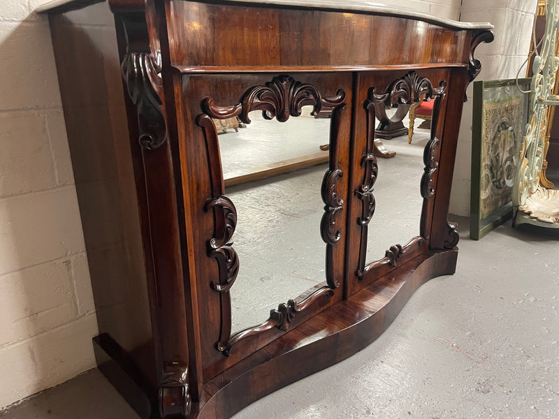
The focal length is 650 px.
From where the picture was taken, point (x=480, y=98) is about 2.14 m away.
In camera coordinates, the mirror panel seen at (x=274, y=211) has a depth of 1.51 m.
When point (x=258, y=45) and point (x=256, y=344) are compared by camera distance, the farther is point (x=256, y=344).
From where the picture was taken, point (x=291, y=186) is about 1.51 m away.
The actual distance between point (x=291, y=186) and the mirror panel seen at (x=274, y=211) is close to 0.07 m.
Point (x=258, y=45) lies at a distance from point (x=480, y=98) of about 1.15 m.
